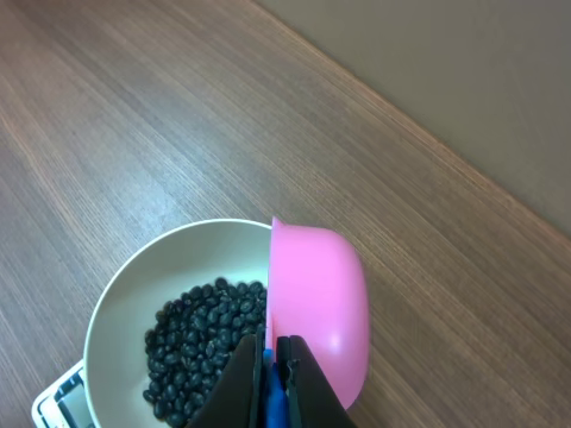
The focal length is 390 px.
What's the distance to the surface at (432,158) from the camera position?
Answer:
43.7 centimeters
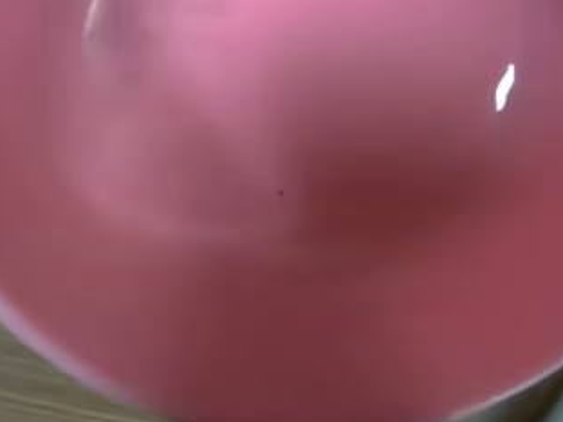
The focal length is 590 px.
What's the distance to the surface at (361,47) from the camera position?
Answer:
12.9 centimeters
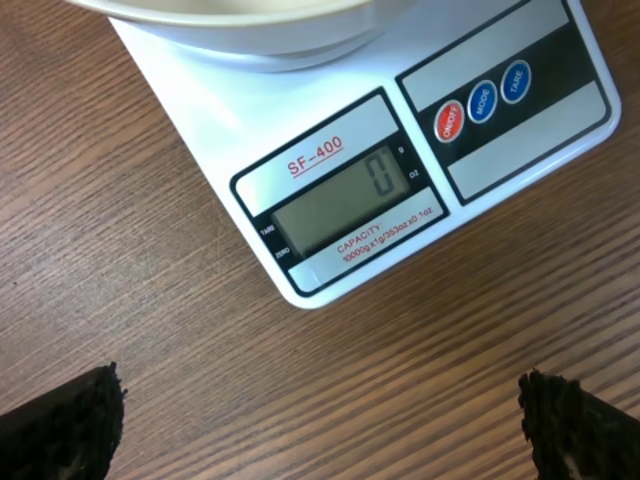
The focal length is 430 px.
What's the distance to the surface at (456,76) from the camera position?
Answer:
15.8 centimeters
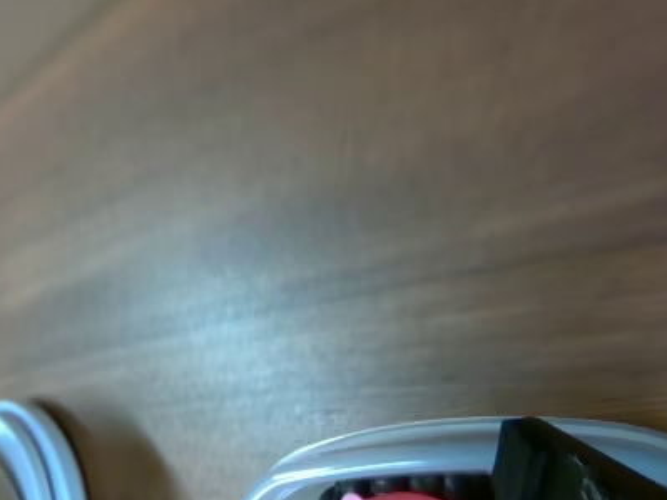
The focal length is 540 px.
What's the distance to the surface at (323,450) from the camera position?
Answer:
17.1 centimeters
